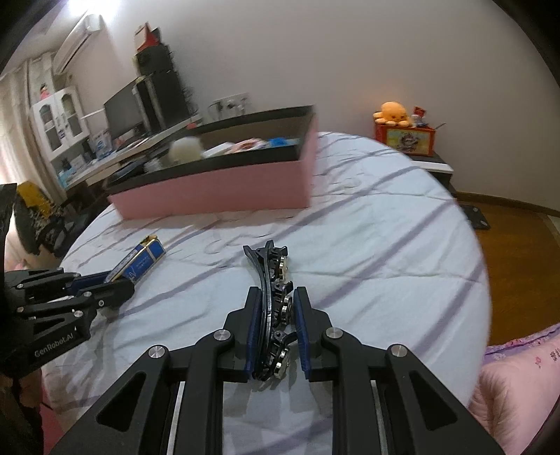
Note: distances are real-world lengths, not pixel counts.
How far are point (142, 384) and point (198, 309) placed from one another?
79 mm

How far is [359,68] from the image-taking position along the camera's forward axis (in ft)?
2.773

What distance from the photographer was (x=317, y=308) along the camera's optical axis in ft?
0.382

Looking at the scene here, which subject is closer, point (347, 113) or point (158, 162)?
point (158, 162)

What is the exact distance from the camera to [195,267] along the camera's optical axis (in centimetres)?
16.3

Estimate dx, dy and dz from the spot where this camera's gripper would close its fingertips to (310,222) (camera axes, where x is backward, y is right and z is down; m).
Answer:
(-0.044, 0.027, -0.050)

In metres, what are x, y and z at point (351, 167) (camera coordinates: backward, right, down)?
(-0.232, 0.089, -0.084)

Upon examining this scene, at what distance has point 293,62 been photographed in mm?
909

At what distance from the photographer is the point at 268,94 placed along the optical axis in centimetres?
108.1

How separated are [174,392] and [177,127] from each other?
1.324 metres

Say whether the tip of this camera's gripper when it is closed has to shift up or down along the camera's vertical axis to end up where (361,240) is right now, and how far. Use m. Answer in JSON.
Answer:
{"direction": "up", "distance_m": 0.036}

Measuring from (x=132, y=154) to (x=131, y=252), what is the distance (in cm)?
108.6

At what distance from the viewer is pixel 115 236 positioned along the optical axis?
233mm

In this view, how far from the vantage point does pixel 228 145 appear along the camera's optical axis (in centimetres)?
31.7

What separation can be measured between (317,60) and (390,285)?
4.211 ft

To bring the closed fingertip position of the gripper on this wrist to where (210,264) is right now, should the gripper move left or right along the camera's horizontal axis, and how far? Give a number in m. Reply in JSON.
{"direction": "left", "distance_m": 0.051}

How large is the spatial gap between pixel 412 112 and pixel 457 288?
4.394 ft

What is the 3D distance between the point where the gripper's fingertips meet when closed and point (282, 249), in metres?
0.034

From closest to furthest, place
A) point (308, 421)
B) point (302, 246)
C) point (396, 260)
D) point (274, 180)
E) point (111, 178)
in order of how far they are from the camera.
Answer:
point (308, 421) < point (396, 260) < point (302, 246) < point (274, 180) < point (111, 178)

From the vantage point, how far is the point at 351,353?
66mm

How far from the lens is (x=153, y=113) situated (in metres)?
0.939

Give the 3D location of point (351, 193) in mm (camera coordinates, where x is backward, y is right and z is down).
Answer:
(-194, 72, -44)

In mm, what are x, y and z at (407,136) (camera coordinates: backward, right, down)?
(-868, 681, -534)

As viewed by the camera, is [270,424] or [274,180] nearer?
[270,424]

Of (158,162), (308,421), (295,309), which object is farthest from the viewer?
(158,162)

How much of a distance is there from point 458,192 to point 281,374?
175.5 centimetres
